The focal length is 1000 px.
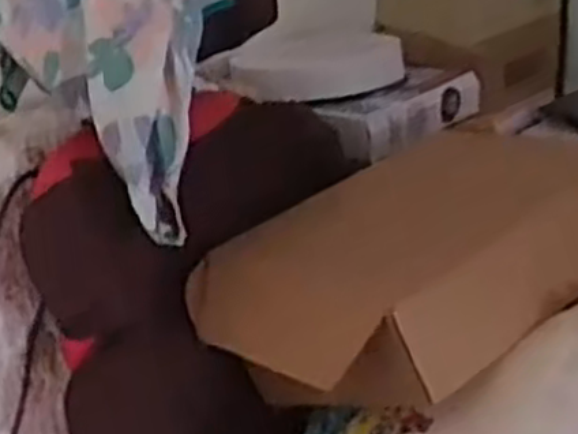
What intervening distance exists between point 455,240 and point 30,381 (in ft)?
1.464

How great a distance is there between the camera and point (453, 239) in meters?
1.002

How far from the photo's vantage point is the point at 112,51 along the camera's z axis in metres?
0.857

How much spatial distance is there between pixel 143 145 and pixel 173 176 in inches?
2.20

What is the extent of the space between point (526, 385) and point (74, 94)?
47.2cm

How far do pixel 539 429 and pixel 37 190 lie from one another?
20.27 inches

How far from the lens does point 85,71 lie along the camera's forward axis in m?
0.873

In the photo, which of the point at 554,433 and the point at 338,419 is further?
the point at 338,419

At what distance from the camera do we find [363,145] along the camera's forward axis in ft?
3.990

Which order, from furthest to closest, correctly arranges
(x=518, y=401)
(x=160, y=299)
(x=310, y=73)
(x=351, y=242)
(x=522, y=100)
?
(x=522, y=100), (x=310, y=73), (x=351, y=242), (x=160, y=299), (x=518, y=401)

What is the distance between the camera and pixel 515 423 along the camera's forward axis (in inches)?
33.65

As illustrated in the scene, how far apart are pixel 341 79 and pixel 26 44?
586 millimetres

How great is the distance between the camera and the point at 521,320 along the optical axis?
94.1 cm

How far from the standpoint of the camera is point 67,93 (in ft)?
2.974

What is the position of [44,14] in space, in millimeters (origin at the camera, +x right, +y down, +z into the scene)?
(-217, -179, 867)

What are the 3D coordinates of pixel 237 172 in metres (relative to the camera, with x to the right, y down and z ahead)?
(-0.059, -0.051, 1.142)

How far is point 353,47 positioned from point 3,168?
27.27 inches

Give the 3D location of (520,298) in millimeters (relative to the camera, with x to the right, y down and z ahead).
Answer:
(211, 73, 935)

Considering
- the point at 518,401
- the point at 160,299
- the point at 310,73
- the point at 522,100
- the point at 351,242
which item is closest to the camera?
the point at 518,401

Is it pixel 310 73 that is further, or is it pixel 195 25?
pixel 310 73

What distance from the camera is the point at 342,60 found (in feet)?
4.779

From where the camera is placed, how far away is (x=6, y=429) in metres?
0.981
